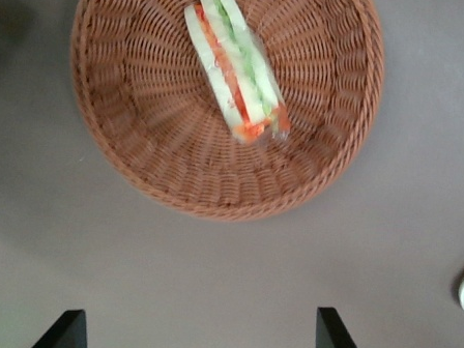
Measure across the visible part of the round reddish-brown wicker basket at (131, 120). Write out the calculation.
Real span ≈ 29.5 cm
Edges: (71, 61), (383, 61)
Span in the image = 383 − 71 = 312 px
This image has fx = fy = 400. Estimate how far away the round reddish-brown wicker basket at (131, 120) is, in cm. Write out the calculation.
Depth = focal length × real span ÷ span in the image = 400 × 29.5 ÷ 312 = 37.8 cm
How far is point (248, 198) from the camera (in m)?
0.423
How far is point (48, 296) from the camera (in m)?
0.519
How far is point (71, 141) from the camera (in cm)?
46.3
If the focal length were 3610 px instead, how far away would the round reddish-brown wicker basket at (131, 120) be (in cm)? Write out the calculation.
Depth = focal length × real span ÷ span in the image = 3610 × 29.5 ÷ 312 = 341.3 cm
